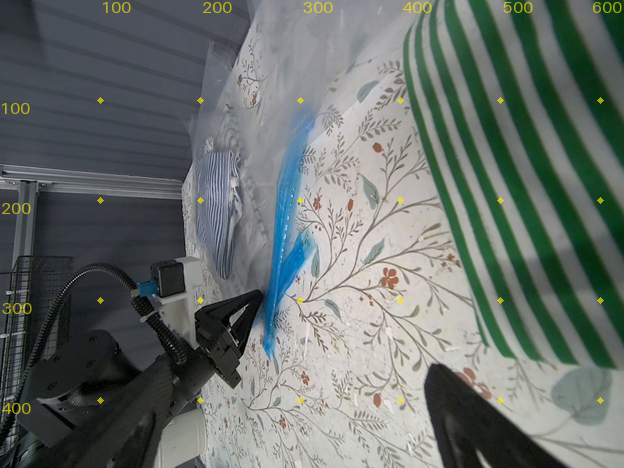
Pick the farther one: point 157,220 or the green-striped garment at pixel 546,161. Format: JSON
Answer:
{"value": "point 157,220"}
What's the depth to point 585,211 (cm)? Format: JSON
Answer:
{"value_cm": 9.2}
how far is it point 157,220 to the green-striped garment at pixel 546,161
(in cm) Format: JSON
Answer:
{"value_cm": 92.7}
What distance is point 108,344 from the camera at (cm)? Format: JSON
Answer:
{"value_cm": 21.9}
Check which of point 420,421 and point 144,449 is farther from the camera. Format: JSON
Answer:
{"value": "point 420,421"}
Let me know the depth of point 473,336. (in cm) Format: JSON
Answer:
{"value_cm": 15.9}
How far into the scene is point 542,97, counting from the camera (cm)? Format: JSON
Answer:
{"value_cm": 9.4}
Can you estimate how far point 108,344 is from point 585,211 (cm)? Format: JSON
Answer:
{"value_cm": 31.1}
